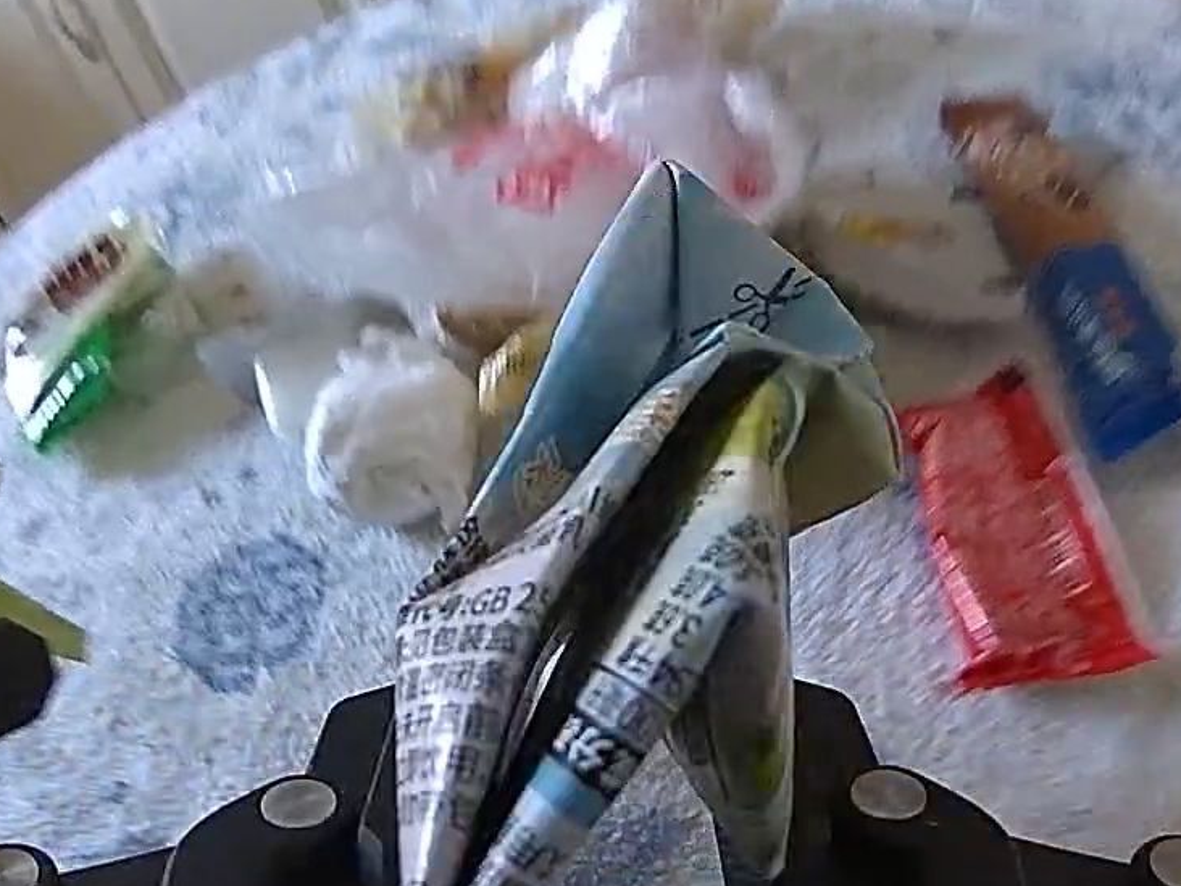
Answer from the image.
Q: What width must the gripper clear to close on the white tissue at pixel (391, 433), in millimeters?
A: Approximately 34 millimeters
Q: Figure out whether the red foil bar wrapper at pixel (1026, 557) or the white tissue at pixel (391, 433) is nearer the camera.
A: The red foil bar wrapper
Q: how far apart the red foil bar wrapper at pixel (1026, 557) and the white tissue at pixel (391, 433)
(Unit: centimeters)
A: Approximately 12.0 centimeters
